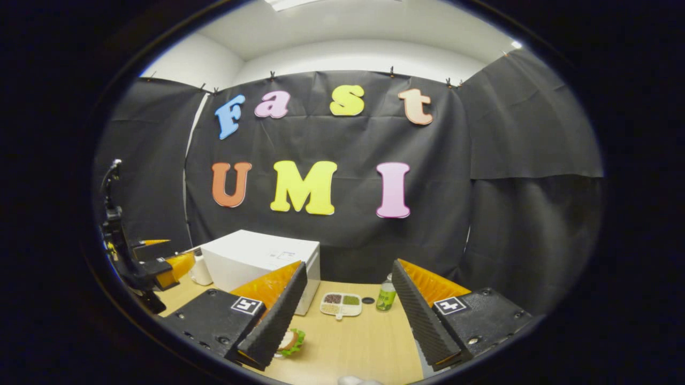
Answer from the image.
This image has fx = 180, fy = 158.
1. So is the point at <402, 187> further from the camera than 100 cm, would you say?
no
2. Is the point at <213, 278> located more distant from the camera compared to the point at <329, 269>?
no
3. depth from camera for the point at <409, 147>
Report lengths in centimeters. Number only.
79.8
